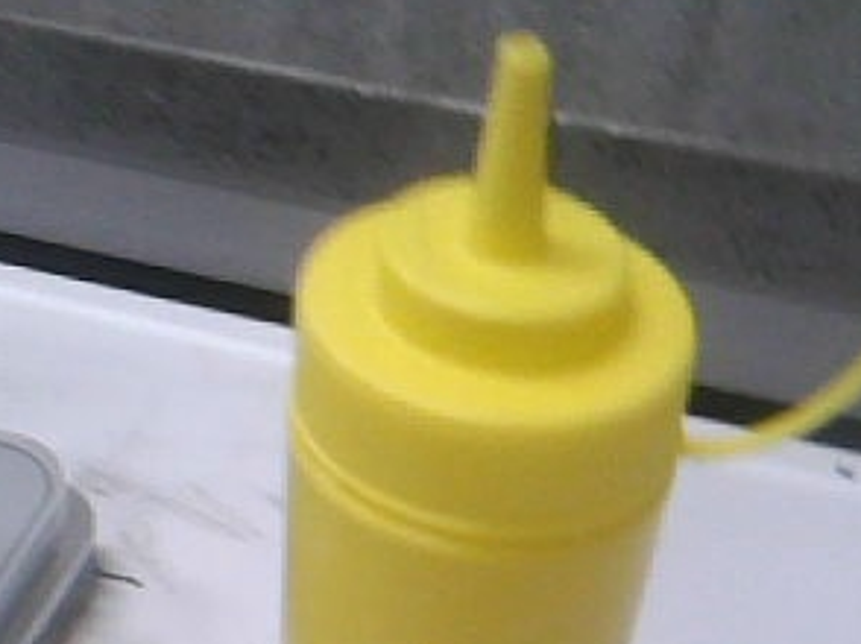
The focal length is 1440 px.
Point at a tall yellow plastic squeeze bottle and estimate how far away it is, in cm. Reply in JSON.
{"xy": [493, 346], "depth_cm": 20.2}
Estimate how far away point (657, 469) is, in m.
0.222
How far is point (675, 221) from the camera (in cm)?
42.8
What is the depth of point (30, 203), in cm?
50.6
